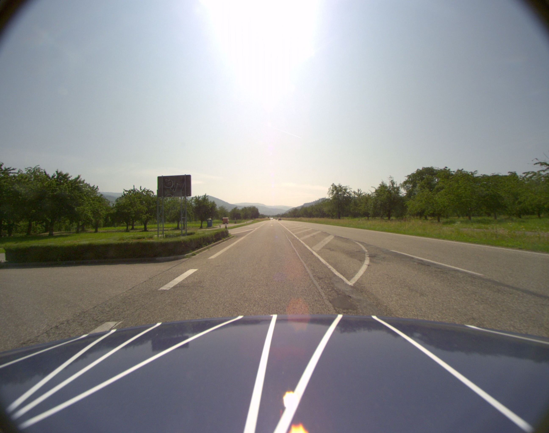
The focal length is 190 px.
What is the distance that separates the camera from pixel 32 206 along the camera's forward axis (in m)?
21.7

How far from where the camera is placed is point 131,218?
30.9 metres

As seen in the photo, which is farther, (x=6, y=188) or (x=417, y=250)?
(x=6, y=188)

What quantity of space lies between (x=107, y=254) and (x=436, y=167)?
286 feet

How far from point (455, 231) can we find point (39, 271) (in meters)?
23.4

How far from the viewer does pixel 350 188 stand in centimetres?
5299

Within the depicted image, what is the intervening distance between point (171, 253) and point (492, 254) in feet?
40.4

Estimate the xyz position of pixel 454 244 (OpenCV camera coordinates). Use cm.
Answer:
(909, 129, 977)

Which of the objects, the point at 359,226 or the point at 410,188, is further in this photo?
the point at 410,188

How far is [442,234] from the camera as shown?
1320cm

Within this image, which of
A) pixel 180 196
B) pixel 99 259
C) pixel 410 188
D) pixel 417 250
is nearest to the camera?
pixel 99 259

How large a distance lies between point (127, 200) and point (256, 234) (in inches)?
1026

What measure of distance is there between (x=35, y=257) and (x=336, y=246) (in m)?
12.9

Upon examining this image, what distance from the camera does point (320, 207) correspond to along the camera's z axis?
74705 mm

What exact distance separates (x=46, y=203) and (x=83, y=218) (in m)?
3.55

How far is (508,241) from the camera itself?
29.4ft

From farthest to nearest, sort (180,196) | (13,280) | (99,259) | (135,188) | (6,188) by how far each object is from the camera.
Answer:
1. (135,188)
2. (6,188)
3. (180,196)
4. (99,259)
5. (13,280)

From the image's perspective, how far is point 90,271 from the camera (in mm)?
6831

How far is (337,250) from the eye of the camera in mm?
9233

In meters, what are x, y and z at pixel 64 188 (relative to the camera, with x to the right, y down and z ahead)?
(-24.49, -3.48, 22.36)

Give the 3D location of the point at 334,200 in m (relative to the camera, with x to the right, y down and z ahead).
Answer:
(15.79, -4.90, 51.21)

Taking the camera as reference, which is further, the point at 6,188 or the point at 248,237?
the point at 6,188

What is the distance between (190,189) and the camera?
11.6 meters
